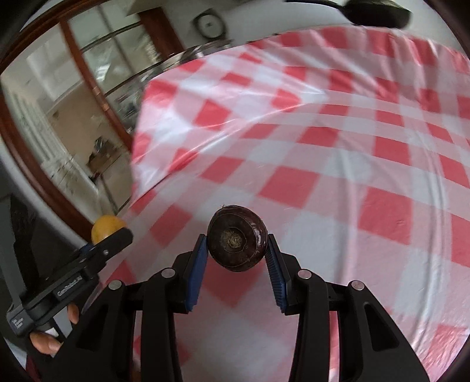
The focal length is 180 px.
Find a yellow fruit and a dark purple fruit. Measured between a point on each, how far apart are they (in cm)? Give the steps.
Yellow fruit: at (106, 224), depth ≈ 15.2 cm
Dark purple fruit: at (237, 234), depth ≈ 11.1 cm
Gap in the image plane ≈ 13.6 cm
Depth gap = 15.2 − 11.1 = 4.1 cm
Distance = √(gap in the image plane² + depth gap²) = √(13.6² + 4.1²) = 14.2 cm
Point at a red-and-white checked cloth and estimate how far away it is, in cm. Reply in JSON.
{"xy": [338, 133], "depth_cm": 23.2}
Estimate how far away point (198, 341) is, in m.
0.113
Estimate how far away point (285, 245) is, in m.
0.150
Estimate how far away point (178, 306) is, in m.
0.062
